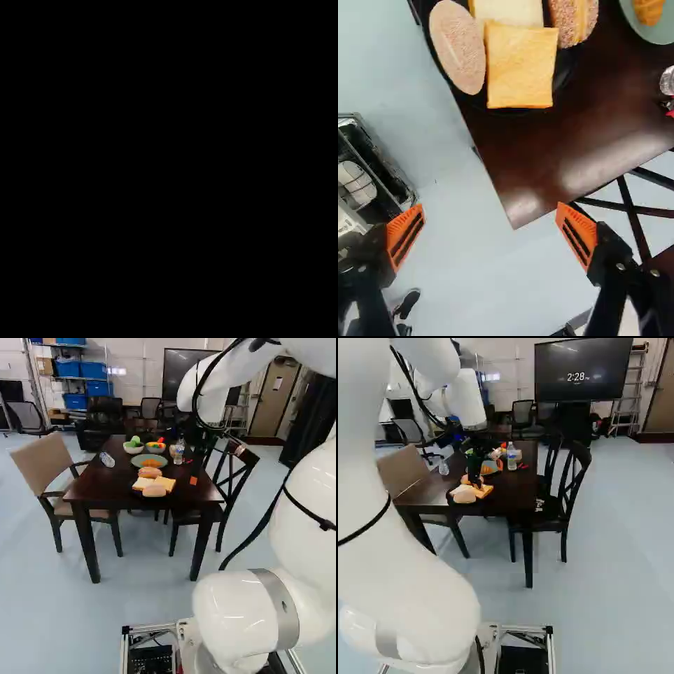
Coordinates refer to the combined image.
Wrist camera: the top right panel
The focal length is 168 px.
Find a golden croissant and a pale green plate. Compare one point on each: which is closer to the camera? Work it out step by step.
Golden croissant: pixel (648, 9), depth ~ 27.0 cm
Pale green plate: pixel (670, 28), depth ~ 30.7 cm
Comparison: 27.0 < 30.7
Closer: golden croissant
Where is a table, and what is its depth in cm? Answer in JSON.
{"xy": [567, 148], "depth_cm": 35.0}
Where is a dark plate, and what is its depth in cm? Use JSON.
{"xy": [565, 75], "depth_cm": 28.8}
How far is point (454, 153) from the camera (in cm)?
98.8
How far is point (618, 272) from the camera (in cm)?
10.2
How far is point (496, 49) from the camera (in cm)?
23.2
